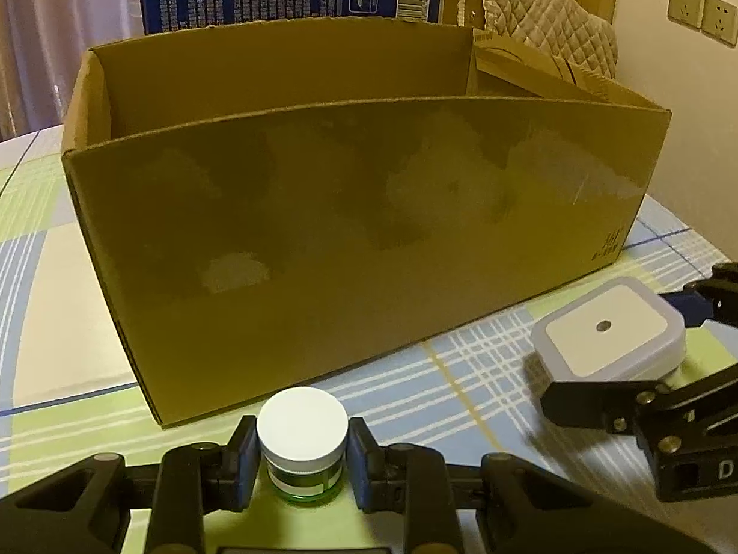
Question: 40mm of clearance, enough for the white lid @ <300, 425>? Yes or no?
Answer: Yes.

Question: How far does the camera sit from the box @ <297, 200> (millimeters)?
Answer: 137mm.

